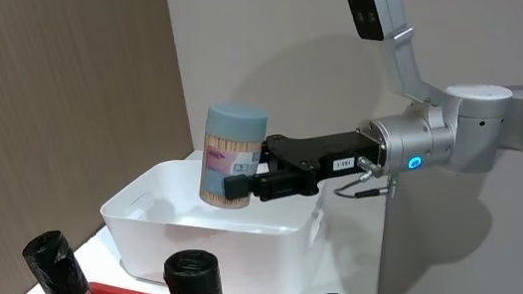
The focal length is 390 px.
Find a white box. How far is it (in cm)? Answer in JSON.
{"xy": [266, 244], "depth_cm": 46.5}
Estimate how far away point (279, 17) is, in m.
0.827
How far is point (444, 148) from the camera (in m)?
0.367
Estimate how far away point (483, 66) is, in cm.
73.9
